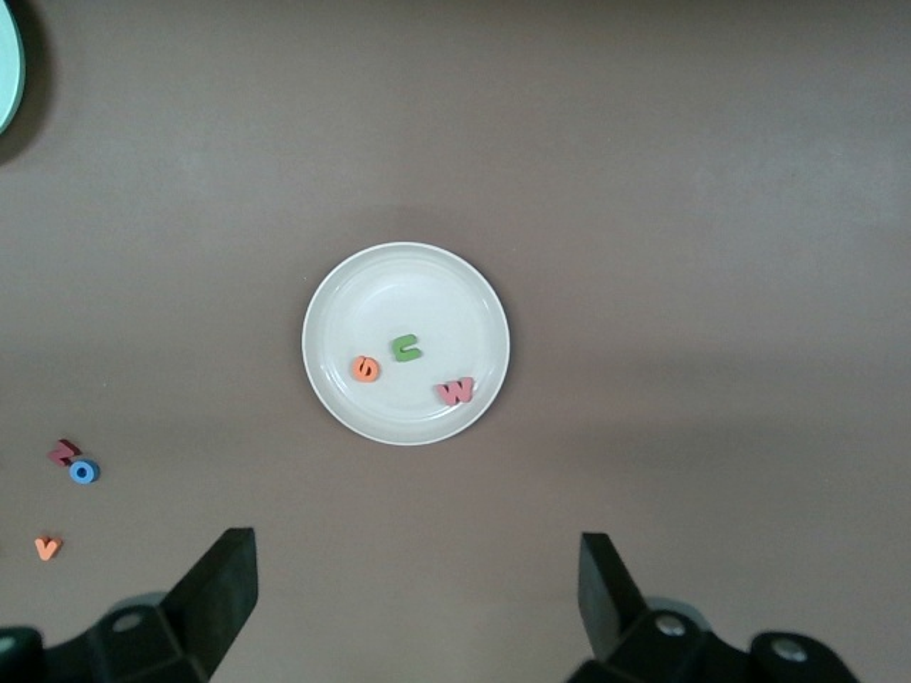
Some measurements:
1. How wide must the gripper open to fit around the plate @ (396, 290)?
roughly 19.8 cm
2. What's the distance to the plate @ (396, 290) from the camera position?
roughly 53.8 cm
